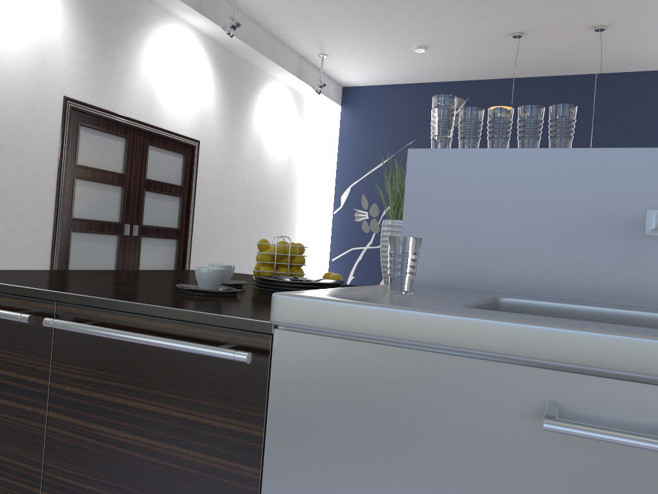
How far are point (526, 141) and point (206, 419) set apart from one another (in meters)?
1.08

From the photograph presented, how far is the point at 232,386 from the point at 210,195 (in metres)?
5.58

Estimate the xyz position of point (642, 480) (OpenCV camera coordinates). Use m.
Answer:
(0.42, 0.31, 0.77)

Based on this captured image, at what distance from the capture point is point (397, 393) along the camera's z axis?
2.99 ft

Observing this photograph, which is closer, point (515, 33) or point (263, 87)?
point (515, 33)

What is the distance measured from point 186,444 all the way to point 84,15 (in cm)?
465

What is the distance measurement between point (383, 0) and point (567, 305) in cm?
503

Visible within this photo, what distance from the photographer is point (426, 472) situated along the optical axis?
2.91ft

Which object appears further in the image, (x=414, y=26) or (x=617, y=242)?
(x=414, y=26)

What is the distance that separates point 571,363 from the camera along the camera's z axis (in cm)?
78

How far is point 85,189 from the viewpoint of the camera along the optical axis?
4904 millimetres

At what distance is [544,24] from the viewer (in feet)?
19.5

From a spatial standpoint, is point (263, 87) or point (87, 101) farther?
point (263, 87)

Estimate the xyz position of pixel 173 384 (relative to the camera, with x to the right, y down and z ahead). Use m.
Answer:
(-0.30, 0.27, 1.10)

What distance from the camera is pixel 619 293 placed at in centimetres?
141

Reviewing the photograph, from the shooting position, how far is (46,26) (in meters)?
4.41

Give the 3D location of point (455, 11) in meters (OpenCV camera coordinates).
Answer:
(1.28, -2.39, 5.80)

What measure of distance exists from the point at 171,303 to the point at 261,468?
0.38 m

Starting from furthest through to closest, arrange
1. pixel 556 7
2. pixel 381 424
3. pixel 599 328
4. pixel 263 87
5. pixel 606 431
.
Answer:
pixel 263 87
pixel 556 7
pixel 381 424
pixel 599 328
pixel 606 431

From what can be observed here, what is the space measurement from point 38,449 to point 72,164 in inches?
156

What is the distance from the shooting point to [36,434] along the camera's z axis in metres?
1.25

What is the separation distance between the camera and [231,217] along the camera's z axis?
684 centimetres

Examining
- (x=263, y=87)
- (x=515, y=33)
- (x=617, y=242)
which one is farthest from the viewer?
(x=263, y=87)
